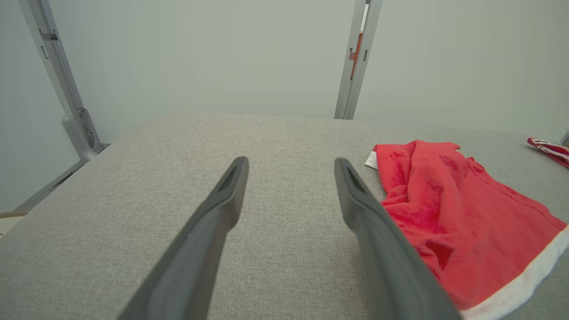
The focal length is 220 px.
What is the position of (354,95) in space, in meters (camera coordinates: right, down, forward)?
(0.259, -0.210, 0.791)

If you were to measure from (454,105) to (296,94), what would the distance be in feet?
1.98

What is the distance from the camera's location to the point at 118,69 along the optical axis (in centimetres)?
74.9

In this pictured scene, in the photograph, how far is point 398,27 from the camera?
67.4cm

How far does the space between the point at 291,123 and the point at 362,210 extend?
0.40 metres

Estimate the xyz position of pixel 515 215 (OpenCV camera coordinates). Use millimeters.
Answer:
(299, 81, 261)

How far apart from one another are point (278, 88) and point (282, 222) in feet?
2.05

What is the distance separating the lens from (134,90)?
2.586ft

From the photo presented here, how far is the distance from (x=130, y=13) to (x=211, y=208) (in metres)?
0.87

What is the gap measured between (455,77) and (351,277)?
34.21 inches

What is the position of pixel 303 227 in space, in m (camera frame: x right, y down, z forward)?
(0.022, 0.082, 0.235)

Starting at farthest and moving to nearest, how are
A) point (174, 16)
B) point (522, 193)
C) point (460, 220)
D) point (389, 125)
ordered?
point (174, 16), point (389, 125), point (522, 193), point (460, 220)

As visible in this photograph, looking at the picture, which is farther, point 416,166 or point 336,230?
point 416,166

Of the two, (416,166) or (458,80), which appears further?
(458,80)

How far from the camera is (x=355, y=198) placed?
0.08 metres

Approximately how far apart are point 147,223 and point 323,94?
2.284 feet

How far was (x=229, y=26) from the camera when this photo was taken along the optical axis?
0.68m

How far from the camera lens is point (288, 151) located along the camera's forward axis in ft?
1.17

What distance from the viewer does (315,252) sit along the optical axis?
214 mm

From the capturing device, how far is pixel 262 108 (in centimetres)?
81.7

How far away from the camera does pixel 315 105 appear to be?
0.81 meters

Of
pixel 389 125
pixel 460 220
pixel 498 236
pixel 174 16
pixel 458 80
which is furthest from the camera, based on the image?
pixel 458 80

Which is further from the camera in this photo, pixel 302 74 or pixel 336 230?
pixel 302 74
